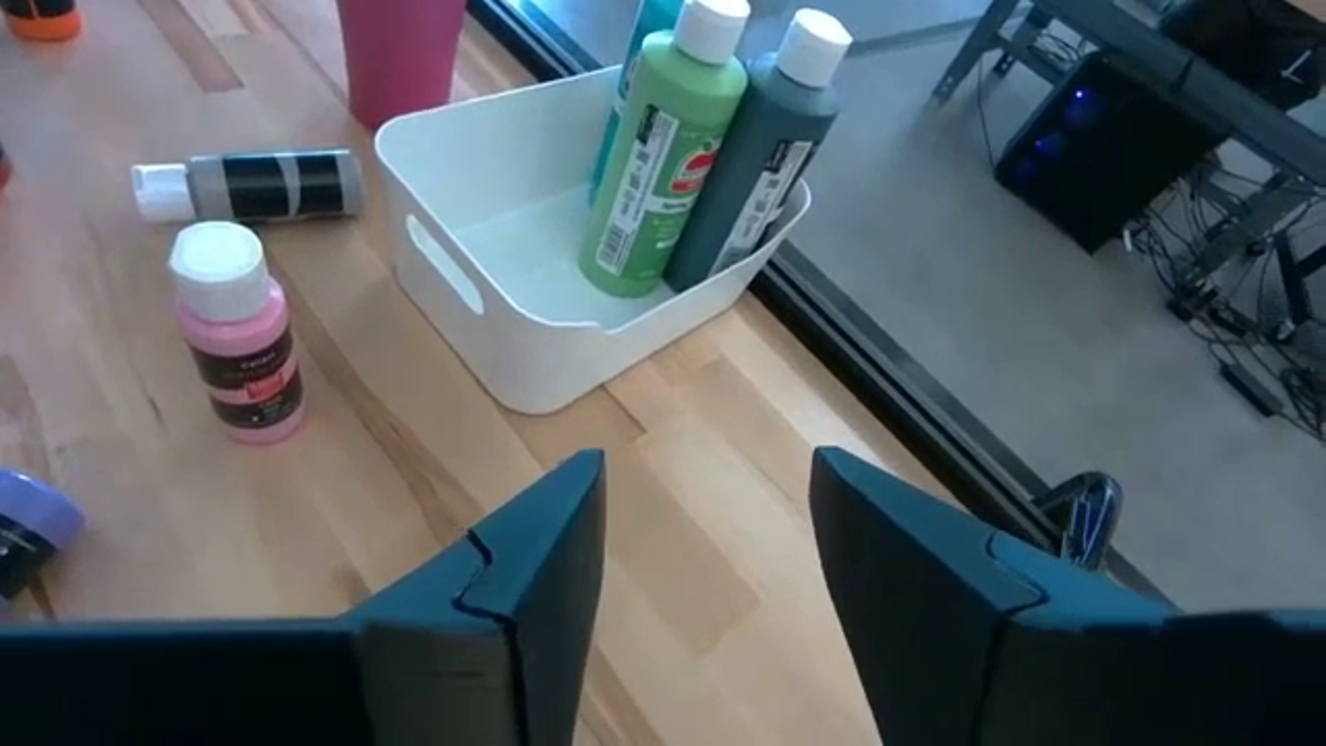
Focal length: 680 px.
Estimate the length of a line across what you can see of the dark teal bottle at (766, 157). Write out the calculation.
True span: about 4.1 cm
Edges: (724, 141), (801, 172)
Apparent span = sqrt((801 - 724)^2 + (172 - 141)^2) = 83 px
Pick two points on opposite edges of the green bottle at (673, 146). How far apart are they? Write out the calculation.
True span: about 4.6 cm
Edges: (620, 130), (713, 158)
Apparent span = sqrt((713 - 620)^2 + (158 - 130)^2) = 97 px
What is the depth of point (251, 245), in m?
0.219
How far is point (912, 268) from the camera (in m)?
1.976
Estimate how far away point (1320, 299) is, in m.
2.332
